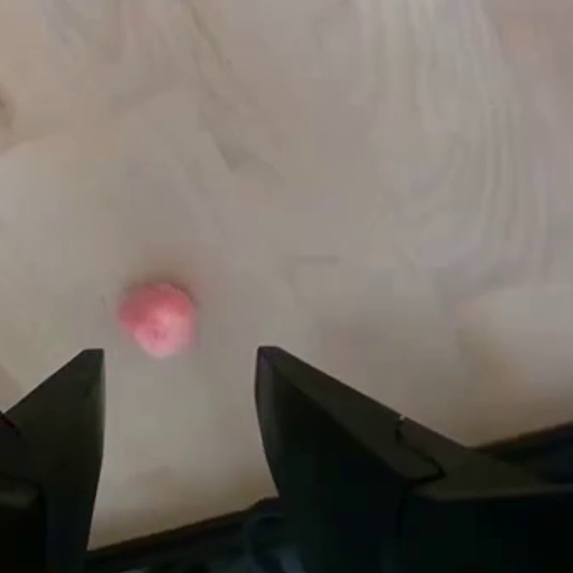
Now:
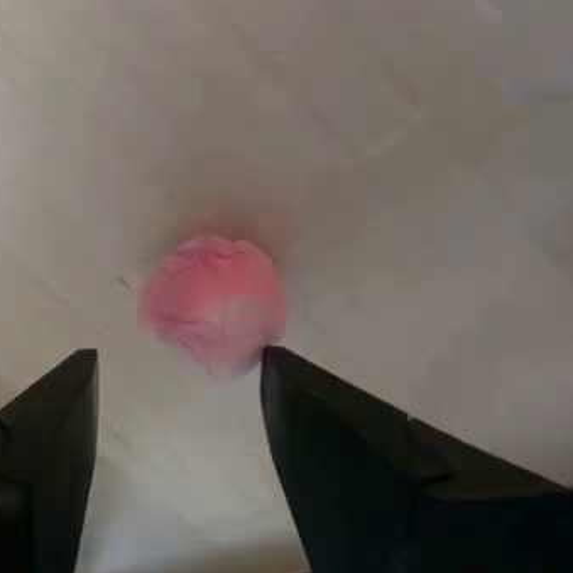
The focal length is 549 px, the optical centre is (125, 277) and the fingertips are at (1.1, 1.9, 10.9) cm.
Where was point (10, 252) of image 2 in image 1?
[34, 267]
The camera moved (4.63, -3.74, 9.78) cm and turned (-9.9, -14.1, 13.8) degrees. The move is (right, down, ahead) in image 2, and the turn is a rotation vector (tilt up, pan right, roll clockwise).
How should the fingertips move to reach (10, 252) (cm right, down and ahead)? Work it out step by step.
In image 1: (34, 267)
Lens distortion: small
Without the rotation = (34, 267) rotated by (9.9, 14.1, -13.8) degrees = (157, 178)
Shift in x = 157 - 10 = 147 px
Pixels from centre = 157 - 125 = 32 px
Depth = (focal length * move right - pixels from centre * move ahead) / shift = (549 * 4.63 - 32 * 9.78) / 147 = (2541.87 - 312.96) / 147 = 2228.91 / 147 = 15.2 cm
Right of the camera = (x - centre x) * depth / focal length = (10 - 125) * 15.2 / 549 = -3.2 cm
Down from the camera = (y - centre y) * depth / focal length = (252 - 277) * 15.2 / 549 = -0.7 cm
From the fingertips = (right, down, depth) - fingertips = (-3.2, -0.7, 15.2) - (1.1, 1.9, 10.9) = (-4.3, -2.6, 4.3) cm
Between the fingers? no
